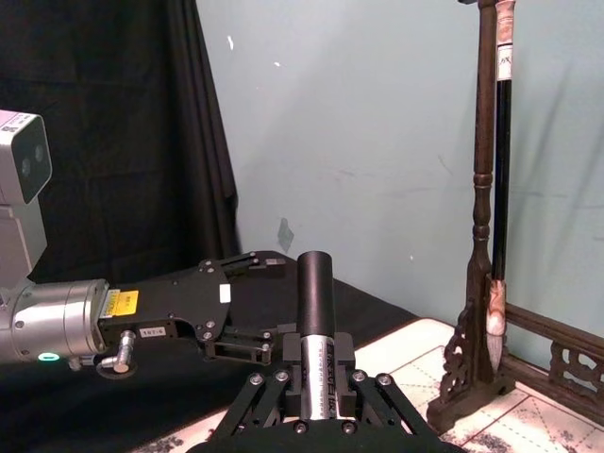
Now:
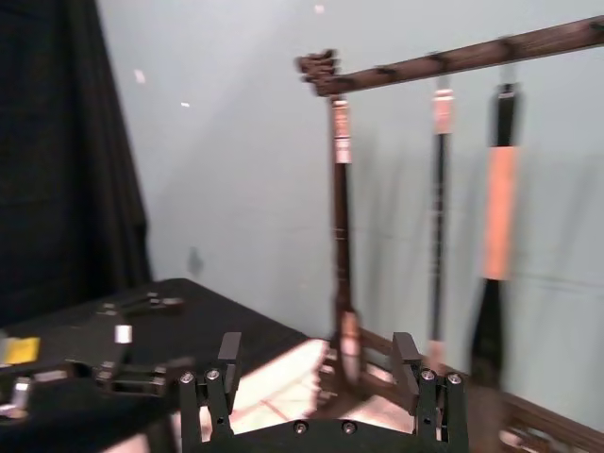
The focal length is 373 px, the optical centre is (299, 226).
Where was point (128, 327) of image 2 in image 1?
[229, 287]
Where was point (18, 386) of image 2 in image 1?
[123, 339]
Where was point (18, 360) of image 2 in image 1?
[121, 312]
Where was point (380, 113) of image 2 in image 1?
[534, 32]
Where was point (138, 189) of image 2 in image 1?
[227, 161]
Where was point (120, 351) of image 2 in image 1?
[222, 311]
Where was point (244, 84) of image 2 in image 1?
[346, 29]
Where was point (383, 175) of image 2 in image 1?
[532, 114]
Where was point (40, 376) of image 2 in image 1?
[141, 331]
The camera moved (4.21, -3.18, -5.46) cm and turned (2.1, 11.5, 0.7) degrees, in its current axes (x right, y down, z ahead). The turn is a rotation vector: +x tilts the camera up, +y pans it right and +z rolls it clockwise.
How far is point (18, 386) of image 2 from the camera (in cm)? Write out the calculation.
Match in image 1: (123, 339)
Lens distortion: small
With the camera's turn undone = (123, 339) rotated by (-2.1, -11.5, -0.7) degrees = (19, 373)
Parallax in y = 373 − 386 = -13 px
Pixels from centre = 373 − 226 = 147 px
Depth = (focal length × move down − pixels from centre × move ahead) ÷ parallax = (373 × (-3.18) − 147 × (-5.46)) ÷ (-13) = (-1186.14 − (-802.62)) ÷ (-13) = -383.52 ÷ (-13) = 29.5 cm
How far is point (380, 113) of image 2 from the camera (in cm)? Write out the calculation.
Match in image 1: (534, 32)
Lens distortion: small
With the camera's turn undone = (534, 32) rotated by (-2.1, -11.5, -0.7) degrees = (435, 64)
Parallax in x = 435 − 380 = 55 px
Pixels from centre = 435 − 299 = 136 px
Depth = (focal length × move right − pixels from centre × move ahead) ÷ parallax = (373 × 4.21 − 136 × (-5.46)) ÷ 55 = (1570.33 − (-742.56)) ÷ 55 = 2312.89 ÷ 55 = 42.1 cm
